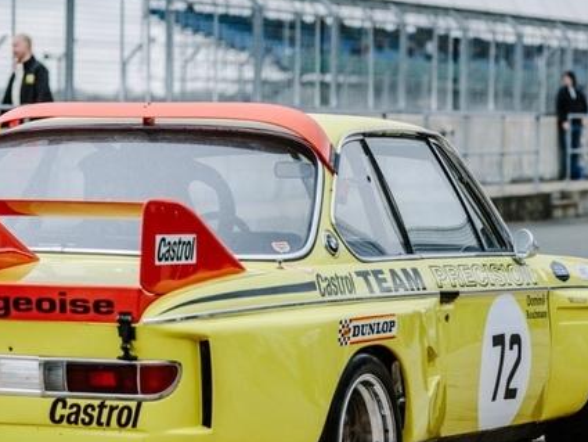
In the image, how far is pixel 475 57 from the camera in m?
32.6

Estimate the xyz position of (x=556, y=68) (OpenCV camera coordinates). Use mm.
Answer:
(5186, -3003, 35145)

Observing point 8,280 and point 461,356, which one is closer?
point 8,280

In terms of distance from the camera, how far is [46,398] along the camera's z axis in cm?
491

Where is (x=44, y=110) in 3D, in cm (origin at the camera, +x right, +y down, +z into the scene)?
(-88, -39, 631)

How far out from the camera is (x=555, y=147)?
31697 mm

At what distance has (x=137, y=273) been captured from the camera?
5.12 metres

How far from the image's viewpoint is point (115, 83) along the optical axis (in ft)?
77.8

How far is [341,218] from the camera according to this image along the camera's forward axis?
5736mm

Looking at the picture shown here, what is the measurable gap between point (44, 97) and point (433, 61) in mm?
14985

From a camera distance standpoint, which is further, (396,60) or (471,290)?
(396,60)

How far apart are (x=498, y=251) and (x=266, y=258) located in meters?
1.59

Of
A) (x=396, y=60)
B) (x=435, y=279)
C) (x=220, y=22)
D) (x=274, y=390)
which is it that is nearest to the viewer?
(x=274, y=390)

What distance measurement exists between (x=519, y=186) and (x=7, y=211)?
2460 cm

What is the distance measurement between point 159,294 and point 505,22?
2944 cm

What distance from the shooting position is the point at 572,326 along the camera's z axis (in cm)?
699

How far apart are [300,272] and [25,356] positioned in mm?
892

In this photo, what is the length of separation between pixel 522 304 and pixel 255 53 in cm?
2025

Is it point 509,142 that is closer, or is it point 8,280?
point 8,280

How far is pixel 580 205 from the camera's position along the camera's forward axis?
2902cm

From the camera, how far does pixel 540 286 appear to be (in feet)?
22.4

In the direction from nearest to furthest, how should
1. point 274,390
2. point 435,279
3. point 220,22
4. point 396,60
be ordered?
1. point 274,390
2. point 435,279
3. point 220,22
4. point 396,60

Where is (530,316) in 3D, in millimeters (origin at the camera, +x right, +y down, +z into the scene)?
(888, 358, 6698)
